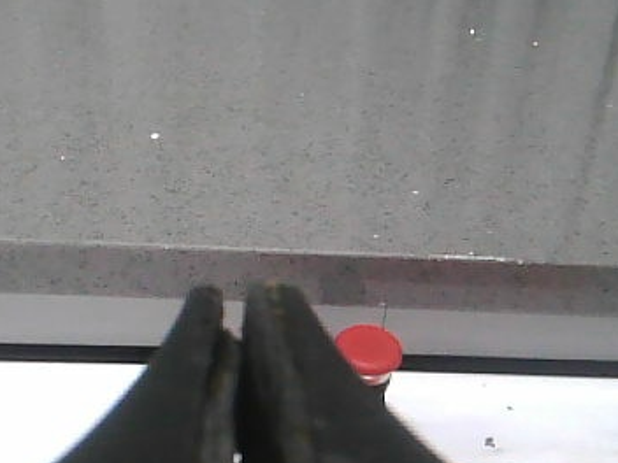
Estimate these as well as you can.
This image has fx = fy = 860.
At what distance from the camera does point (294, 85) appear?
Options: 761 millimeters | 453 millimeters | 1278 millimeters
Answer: 761 millimeters
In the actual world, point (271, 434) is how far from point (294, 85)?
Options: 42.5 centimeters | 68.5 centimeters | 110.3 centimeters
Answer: 68.5 centimeters
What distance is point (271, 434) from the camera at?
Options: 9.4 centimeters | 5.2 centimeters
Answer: 9.4 centimeters
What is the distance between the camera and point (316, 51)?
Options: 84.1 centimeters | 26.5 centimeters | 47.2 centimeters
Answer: 84.1 centimeters
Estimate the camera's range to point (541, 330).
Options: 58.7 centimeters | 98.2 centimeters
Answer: 58.7 centimeters
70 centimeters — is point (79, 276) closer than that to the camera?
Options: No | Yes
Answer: Yes
